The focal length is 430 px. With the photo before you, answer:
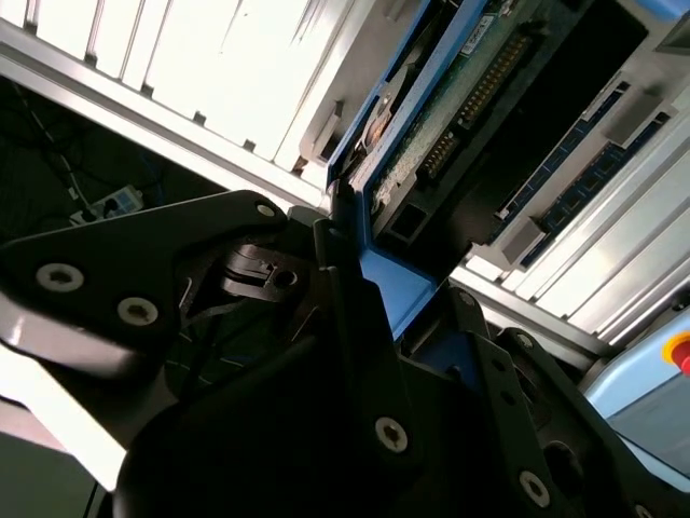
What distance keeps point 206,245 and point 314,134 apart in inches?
9.29

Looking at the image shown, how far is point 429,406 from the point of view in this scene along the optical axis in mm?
83

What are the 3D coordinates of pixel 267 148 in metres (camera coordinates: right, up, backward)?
(-0.057, 0.081, -0.319)

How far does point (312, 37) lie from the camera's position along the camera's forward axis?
0.281m

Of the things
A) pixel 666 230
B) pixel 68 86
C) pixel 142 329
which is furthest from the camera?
pixel 666 230

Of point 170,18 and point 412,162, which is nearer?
point 412,162

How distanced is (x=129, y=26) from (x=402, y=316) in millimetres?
276

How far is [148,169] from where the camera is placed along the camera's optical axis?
1189 mm

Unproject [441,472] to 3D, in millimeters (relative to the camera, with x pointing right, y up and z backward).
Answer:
(16, -36, -70)

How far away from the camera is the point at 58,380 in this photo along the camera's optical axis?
63mm

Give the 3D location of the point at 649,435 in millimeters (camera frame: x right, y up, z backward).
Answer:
(307, -179, -423)

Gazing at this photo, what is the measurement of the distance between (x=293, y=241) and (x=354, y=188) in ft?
0.183

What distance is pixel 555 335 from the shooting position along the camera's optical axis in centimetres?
40.7

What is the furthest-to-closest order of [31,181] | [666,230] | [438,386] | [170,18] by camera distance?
[31,181]
[666,230]
[170,18]
[438,386]

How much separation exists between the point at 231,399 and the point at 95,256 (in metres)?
0.034

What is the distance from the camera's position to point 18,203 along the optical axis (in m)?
1.231

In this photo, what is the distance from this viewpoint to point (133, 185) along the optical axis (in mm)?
1207

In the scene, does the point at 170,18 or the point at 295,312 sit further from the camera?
the point at 170,18

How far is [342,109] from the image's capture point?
0.298 m

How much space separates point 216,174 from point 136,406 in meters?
0.285

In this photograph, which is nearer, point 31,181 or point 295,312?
point 295,312

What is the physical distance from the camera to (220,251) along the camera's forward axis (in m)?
0.096
